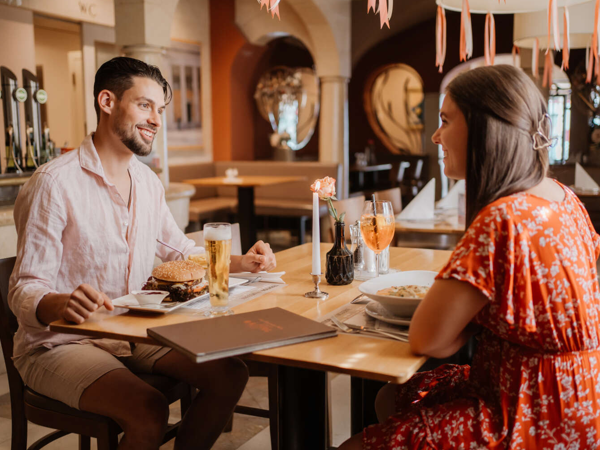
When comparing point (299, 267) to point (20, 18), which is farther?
point (20, 18)

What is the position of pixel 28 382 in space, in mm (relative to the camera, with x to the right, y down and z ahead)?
(-728, 421, 1667)

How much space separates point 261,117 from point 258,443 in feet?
24.2

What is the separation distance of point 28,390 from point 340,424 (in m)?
1.36

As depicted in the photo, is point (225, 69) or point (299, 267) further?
point (225, 69)

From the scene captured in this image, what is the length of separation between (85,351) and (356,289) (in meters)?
0.74

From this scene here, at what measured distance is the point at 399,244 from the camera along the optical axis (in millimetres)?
4533

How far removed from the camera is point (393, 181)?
33.4 feet

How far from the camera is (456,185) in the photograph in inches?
163

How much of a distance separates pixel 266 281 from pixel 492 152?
82 centimetres

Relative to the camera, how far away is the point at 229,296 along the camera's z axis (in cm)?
163

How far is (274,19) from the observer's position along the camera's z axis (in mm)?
8337

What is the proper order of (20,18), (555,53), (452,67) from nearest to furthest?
1. (20,18)
2. (555,53)
3. (452,67)

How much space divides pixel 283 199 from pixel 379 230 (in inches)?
236

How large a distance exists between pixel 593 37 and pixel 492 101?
257 cm

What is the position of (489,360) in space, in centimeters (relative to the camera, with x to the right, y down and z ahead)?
(39, 28, 128)

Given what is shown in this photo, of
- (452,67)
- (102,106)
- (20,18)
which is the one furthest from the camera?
(452,67)

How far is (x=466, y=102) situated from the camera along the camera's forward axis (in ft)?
4.11

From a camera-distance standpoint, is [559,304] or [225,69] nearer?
[559,304]

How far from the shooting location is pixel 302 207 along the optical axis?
694cm

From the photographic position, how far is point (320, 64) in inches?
328

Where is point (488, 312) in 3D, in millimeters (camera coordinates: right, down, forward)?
(366, 171, 1199)

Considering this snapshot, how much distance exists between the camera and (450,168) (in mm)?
1368
